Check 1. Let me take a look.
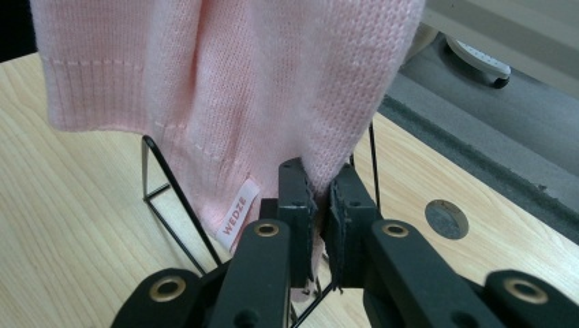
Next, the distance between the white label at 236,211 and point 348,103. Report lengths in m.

0.107 metres

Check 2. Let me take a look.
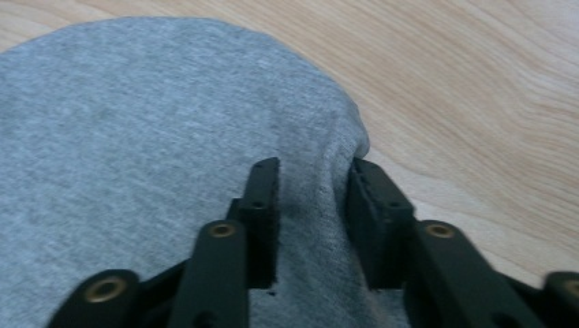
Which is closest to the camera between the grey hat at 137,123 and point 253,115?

Point 253,115

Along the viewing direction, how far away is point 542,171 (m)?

0.111 metres

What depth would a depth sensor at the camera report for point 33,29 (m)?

0.136 metres

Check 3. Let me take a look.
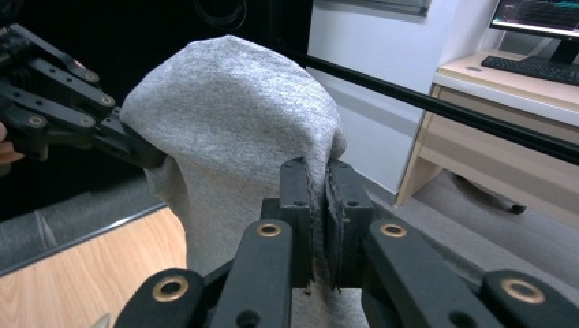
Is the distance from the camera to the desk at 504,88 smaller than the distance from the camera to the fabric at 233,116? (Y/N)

N

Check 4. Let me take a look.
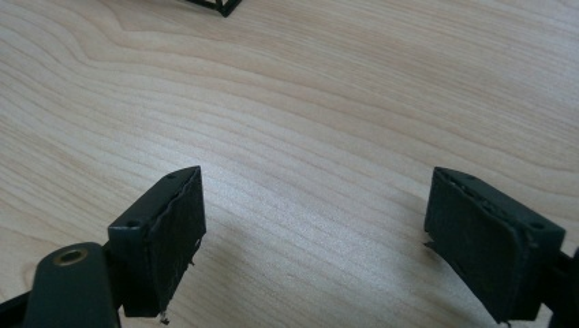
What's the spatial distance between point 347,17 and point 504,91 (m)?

0.081 metres

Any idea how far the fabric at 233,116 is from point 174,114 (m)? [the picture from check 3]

0.041 metres

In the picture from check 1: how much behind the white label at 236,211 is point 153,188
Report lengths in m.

0.143 metres

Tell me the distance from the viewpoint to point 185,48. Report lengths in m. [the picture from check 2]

0.124 metres

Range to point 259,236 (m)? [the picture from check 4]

0.110 metres

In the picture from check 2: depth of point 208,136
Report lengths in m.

0.096 metres

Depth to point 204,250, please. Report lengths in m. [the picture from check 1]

0.281 metres

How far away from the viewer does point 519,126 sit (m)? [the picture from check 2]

0.115 metres

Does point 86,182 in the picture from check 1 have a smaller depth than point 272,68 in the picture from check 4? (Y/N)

N

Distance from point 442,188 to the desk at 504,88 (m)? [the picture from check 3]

0.785 metres

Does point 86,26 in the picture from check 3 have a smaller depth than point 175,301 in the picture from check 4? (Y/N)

N

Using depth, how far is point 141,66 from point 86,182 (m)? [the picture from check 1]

0.215 metres

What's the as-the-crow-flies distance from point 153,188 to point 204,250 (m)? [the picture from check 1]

0.090 metres

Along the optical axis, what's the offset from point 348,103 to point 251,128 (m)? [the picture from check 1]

0.069 metres

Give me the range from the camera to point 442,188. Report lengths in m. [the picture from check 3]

1.701 metres

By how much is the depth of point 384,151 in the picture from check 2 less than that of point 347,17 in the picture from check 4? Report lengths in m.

0.037 metres

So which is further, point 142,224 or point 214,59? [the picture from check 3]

Point 142,224

